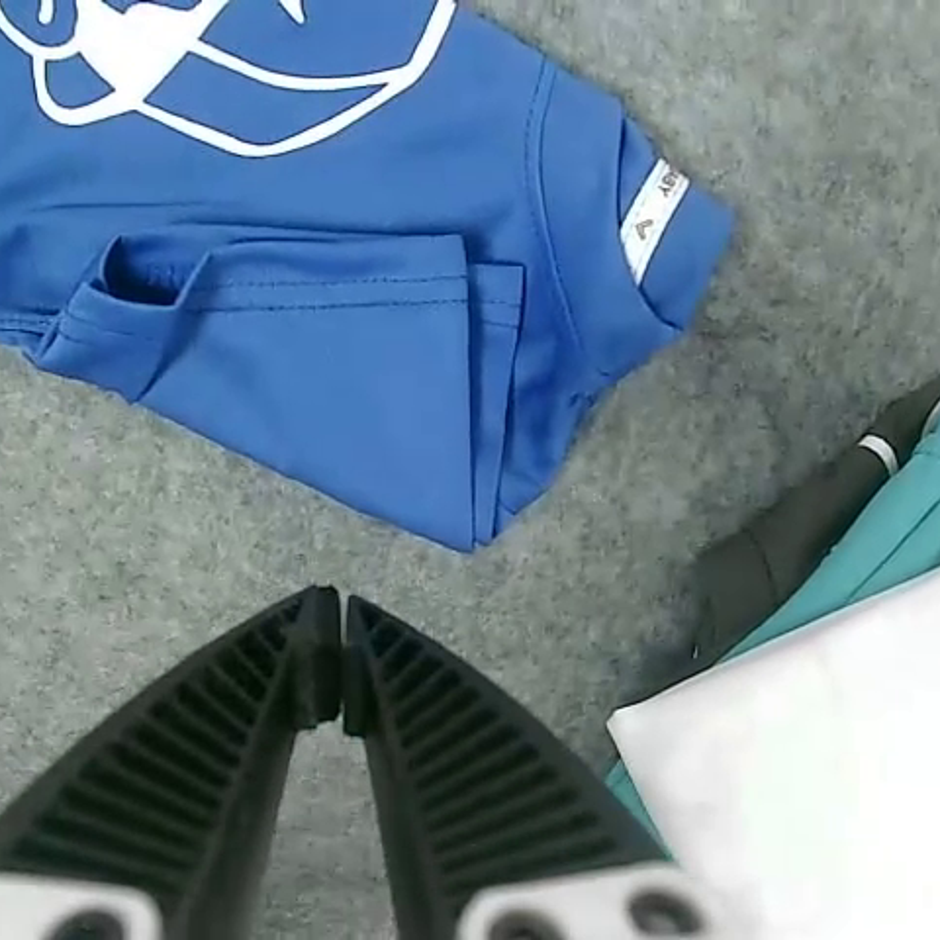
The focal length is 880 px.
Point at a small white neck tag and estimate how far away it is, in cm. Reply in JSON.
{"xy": [651, 214], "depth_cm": 23.1}
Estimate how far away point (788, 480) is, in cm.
27.8
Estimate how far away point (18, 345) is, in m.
0.239
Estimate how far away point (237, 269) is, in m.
0.236
